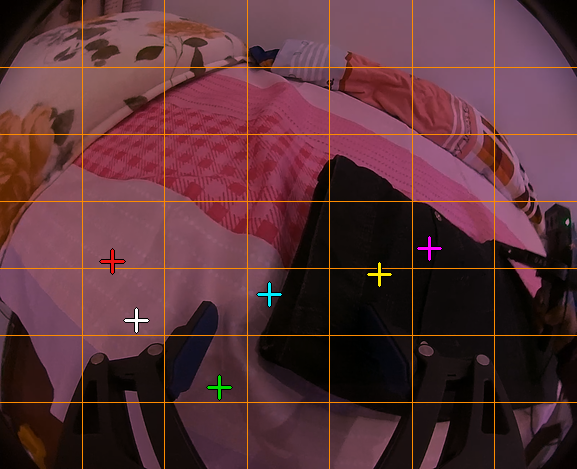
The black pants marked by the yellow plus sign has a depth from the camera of twelve centimetres.
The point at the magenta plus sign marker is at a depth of fifteen centimetres.
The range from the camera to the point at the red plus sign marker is twelve centimetres.
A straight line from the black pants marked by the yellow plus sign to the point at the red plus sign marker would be eighteen centimetres long.
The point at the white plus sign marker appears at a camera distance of ten centimetres.
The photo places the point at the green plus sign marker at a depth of ten centimetres.
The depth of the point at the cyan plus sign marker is thirteen centimetres.
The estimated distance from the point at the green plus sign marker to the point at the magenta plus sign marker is seventeen centimetres.
